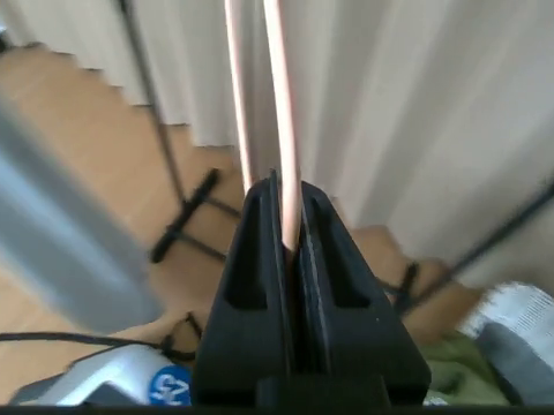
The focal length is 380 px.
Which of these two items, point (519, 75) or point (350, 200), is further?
point (350, 200)

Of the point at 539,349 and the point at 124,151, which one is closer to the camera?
the point at 539,349

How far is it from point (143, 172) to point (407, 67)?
0.914m

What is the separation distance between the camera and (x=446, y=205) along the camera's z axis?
1.057 m

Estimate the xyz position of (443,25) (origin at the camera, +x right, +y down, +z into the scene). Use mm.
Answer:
(290, -318, 670)

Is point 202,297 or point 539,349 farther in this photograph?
point 202,297

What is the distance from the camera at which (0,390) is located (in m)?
0.992

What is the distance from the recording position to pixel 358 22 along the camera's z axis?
70.8 centimetres

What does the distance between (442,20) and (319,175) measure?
575mm

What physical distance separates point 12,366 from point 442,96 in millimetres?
1301

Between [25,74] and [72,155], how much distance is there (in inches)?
19.37

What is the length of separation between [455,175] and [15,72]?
5.555 ft

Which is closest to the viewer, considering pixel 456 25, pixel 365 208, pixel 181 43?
pixel 456 25

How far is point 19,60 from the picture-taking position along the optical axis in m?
1.519

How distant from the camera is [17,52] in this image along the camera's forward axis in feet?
5.081

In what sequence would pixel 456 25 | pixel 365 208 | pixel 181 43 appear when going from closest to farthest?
pixel 456 25 → pixel 181 43 → pixel 365 208

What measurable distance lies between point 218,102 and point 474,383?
903 millimetres

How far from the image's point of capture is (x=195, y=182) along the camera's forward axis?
1.283 meters

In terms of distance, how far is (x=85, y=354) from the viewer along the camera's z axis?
1032 mm

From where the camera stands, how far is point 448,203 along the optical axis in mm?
1047

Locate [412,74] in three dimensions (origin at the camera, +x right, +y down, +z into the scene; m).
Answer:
(0.276, -0.274, 0.787)

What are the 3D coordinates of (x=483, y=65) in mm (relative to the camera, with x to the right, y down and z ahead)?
(365, -254, 686)

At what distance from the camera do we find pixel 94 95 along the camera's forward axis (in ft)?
4.732
